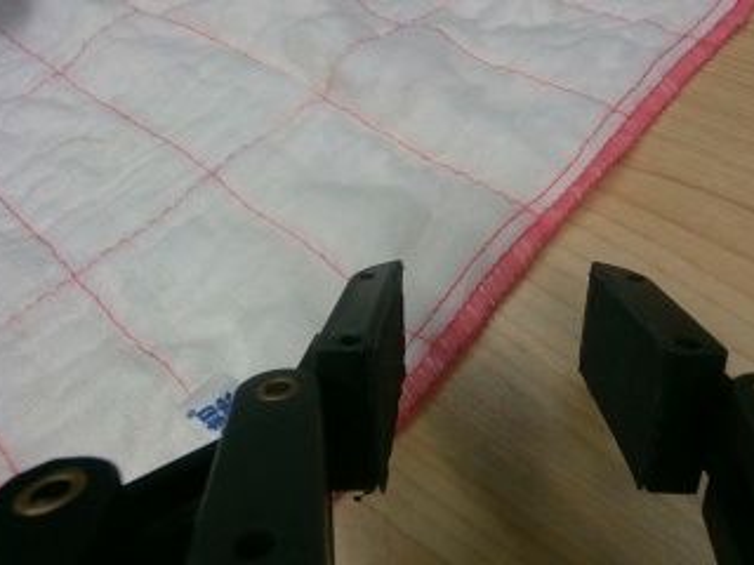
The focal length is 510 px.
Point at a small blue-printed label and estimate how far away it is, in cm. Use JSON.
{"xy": [208, 406], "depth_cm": 12.0}
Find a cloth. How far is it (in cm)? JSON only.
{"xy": [215, 151], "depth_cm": 16.3}
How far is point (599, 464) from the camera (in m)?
0.108
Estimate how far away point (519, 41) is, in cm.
18.1
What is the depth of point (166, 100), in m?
0.180
